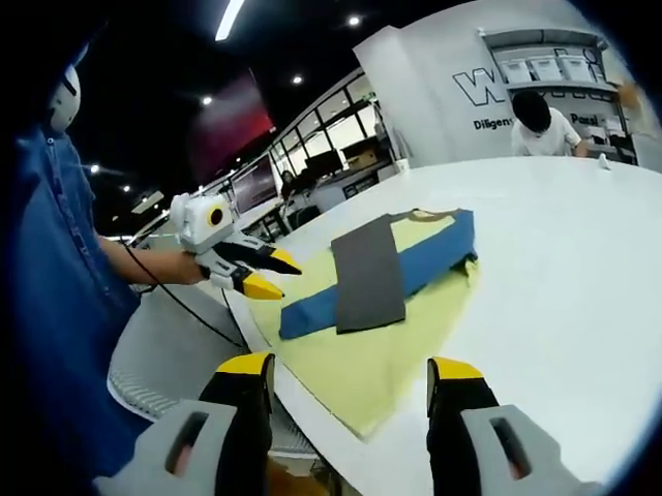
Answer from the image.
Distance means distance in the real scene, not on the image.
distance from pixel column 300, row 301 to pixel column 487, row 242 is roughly 35 centimeters
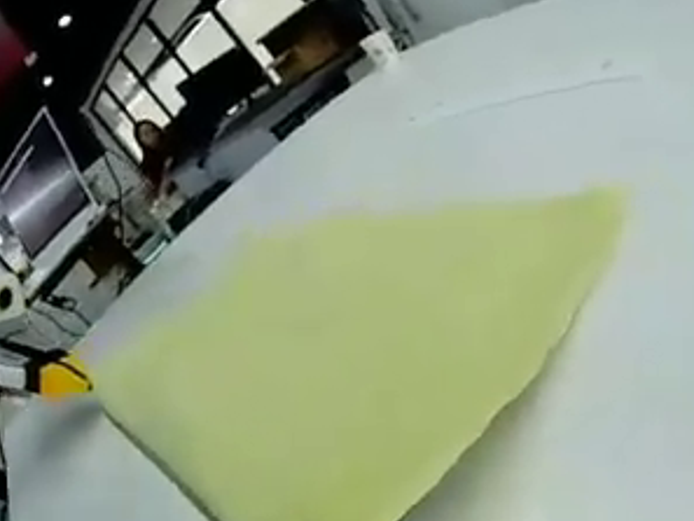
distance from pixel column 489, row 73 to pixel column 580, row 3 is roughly 32 centimeters
